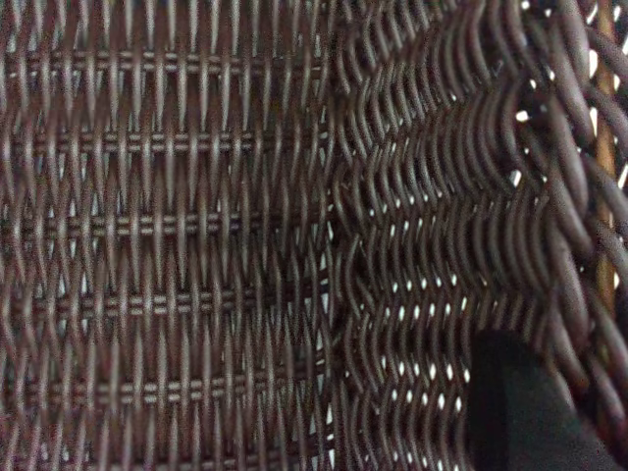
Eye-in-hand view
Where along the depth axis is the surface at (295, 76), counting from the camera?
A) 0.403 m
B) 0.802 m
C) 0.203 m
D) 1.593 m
C
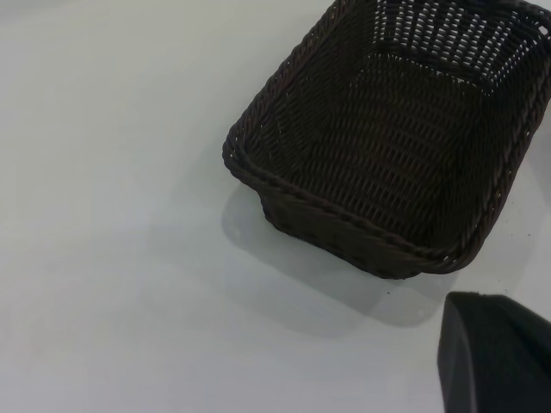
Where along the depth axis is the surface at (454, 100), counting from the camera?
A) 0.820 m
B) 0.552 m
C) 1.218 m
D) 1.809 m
B
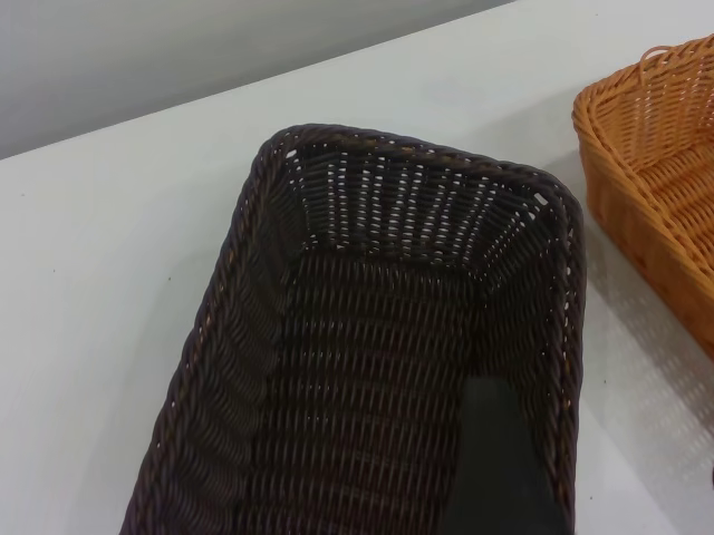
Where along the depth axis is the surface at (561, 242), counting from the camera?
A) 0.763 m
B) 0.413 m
B
